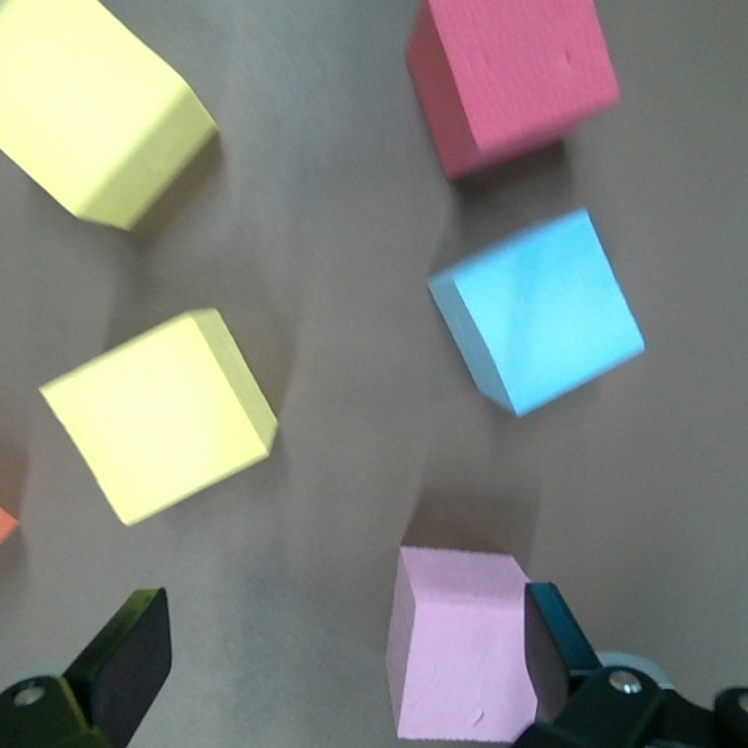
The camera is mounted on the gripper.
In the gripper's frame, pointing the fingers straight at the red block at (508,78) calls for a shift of 6 cm right and 16 cm up.
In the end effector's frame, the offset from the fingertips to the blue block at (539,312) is 7 cm right, 8 cm up and 8 cm forward.
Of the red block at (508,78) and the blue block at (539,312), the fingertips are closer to the blue block.
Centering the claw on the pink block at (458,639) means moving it 4 cm right and 6 cm down.
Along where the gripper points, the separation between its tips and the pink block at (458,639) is 8 cm.
